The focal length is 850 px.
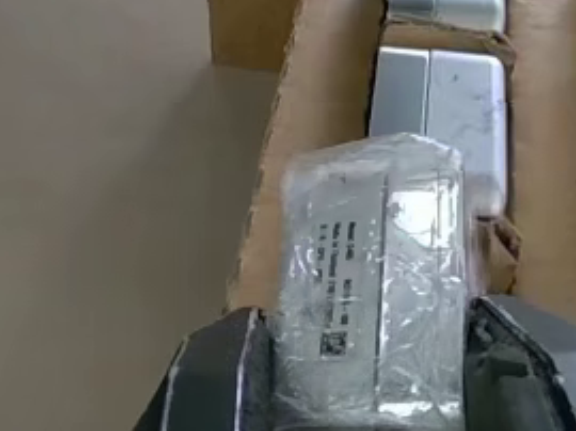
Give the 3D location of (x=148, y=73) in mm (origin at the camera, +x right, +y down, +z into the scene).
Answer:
(-36, -36, 218)

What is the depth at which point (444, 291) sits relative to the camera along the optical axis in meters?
0.097

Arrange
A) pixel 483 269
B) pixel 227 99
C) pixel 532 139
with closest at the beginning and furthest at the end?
1. pixel 483 269
2. pixel 532 139
3. pixel 227 99

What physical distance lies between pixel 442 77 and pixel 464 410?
8.5 cm

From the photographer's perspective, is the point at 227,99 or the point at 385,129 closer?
the point at 385,129

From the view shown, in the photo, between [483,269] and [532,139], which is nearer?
[483,269]

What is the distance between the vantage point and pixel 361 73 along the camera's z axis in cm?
17.2

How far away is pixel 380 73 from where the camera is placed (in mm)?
158

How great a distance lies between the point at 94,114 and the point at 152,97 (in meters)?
0.015

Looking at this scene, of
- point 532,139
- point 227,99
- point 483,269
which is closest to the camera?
point 483,269

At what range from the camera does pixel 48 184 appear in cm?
19.2

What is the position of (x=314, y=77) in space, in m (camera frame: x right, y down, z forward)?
(0.005, -0.027, 0.170)

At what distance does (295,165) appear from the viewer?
119 mm

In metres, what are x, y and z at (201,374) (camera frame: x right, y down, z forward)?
(-0.009, 0.016, 0.083)

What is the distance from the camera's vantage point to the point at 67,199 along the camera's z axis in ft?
0.620

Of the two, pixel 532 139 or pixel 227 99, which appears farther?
pixel 227 99

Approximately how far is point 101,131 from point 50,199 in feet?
0.079

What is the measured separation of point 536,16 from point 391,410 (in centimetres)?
12.3

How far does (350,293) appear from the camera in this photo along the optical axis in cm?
10.0

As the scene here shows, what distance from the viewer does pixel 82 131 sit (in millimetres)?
204

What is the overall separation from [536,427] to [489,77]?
10.0cm

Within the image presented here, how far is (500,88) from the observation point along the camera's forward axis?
15.8 centimetres
